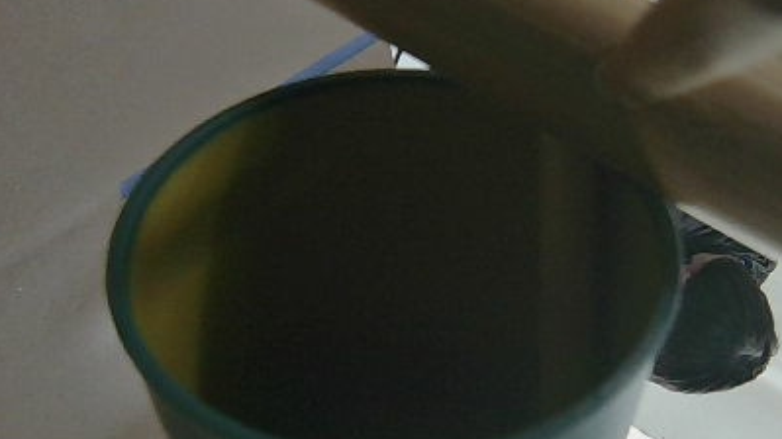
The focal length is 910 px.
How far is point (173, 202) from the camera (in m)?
0.132
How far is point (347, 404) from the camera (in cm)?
17.9
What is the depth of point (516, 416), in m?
0.173
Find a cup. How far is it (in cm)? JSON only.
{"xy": [392, 306], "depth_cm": 16.9}
